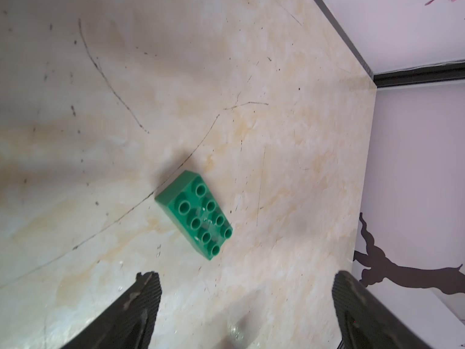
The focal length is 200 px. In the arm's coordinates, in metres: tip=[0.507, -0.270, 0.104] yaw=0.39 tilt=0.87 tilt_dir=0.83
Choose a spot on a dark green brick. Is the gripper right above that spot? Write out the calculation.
Dark green brick: at (195, 215)
Spot straight below the gripper: (161, 230)
Offset right in the image ≈ 0.015 m
Offset up in the image ≈ 0.012 m
Image right, in the arm's axes = (cos(yaw), sin(yaw)) = (cos(0.39), sin(0.39)) = (0.925, 0.380)
Image up, in the arm's axes = (-sin(yaw), cos(yaw)) = (-0.380, 0.925)
Move = offset right · image right + offset up · image up = 0.015 · (0.925, 0.380) + 0.012 · (-0.380, 0.925) = (0.009, 0.017) m
Target = tip + move = (0.507, -0.270) + (0.009, 0.017) = (0.516, -0.253) m
Distance to move = √(0.009² + 0.017²) = 0.019 m
Lined up (within 0.02 m)? 0.019 < 0.02, so yes
